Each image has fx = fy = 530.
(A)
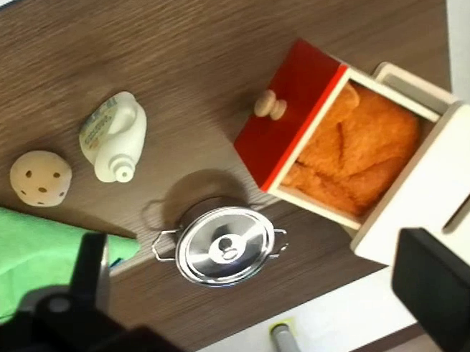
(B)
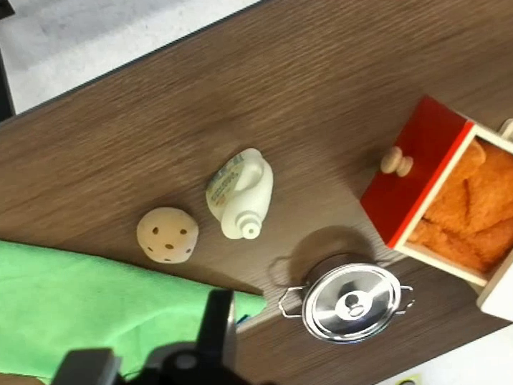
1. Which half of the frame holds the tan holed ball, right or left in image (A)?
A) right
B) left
B
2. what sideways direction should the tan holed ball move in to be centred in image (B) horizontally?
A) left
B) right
B
